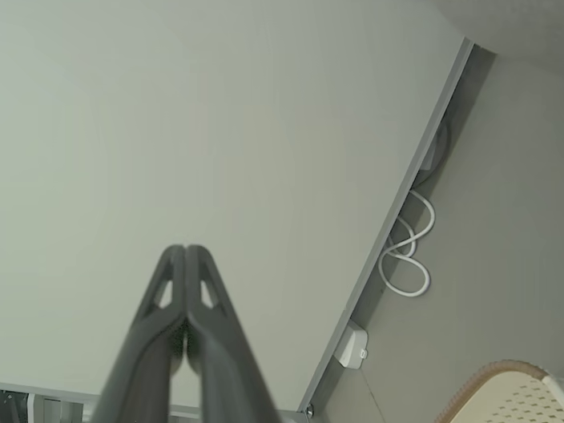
### Identify whichever of pixel 272,47 and pixel 360,364 lies farther from the camera.
Pixel 360,364.

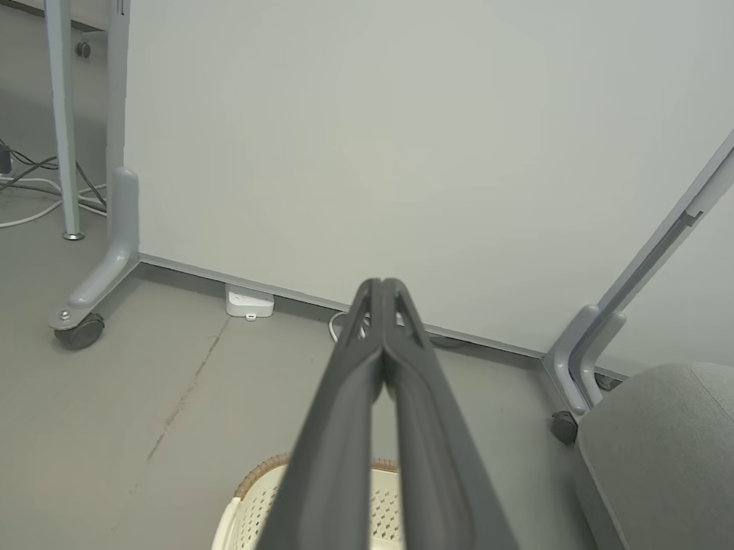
### Identify whichever of pixel 314,241 and pixel 647,341 lies farther from the camera.
Pixel 647,341.

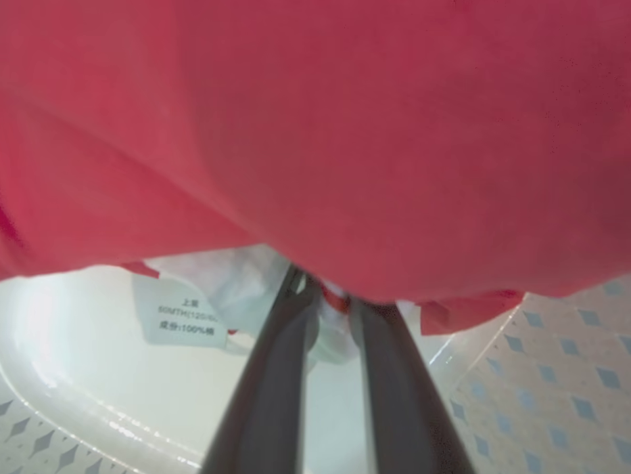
### Identify whichever of pixel 140,389 and pixel 539,418 lies farther from the camera.
Pixel 140,389.

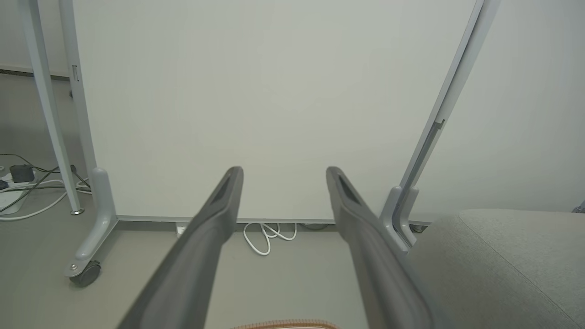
### Identify whichever of pixel 456,263 and pixel 394,104 lies farther from the camera.
Pixel 394,104.

